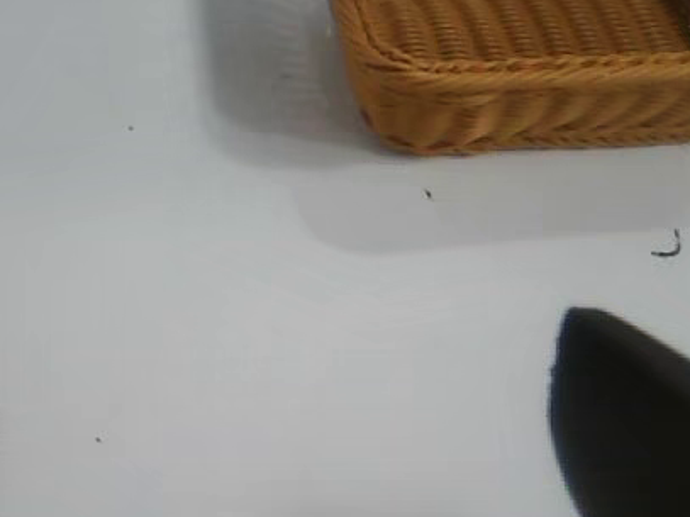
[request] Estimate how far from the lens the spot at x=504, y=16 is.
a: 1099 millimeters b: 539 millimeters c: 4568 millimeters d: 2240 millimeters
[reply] b
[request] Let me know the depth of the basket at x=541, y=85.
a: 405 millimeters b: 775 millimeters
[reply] a
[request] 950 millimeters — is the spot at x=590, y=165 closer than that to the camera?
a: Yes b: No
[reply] a
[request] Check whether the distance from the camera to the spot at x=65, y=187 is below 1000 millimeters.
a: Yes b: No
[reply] a
